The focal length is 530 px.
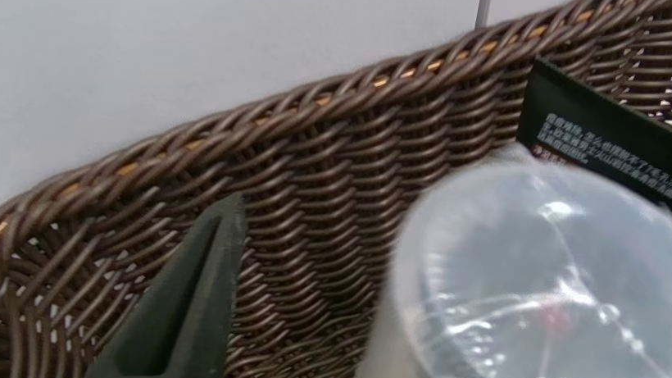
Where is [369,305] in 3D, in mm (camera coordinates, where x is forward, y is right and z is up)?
(229, 15, -51)

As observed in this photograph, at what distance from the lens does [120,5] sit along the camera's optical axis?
0.130 meters

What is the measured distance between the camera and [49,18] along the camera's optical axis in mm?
126

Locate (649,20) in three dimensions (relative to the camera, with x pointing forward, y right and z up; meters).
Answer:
(0.202, 0.120, 0.064)

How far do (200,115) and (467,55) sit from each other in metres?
0.088

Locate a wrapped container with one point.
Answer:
[562, 341]

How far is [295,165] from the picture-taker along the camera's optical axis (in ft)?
0.555

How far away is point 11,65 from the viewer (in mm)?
129

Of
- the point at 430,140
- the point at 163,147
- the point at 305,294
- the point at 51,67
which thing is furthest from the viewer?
the point at 305,294

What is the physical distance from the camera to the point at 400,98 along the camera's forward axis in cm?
17.1

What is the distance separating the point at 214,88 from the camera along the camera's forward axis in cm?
15.6

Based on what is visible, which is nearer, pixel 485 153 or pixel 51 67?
pixel 51 67

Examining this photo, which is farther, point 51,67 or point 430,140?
point 430,140

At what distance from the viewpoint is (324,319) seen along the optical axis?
0.720ft

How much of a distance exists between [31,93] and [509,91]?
14.9cm

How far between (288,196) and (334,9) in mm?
60

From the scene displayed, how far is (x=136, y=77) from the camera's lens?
5.68 inches
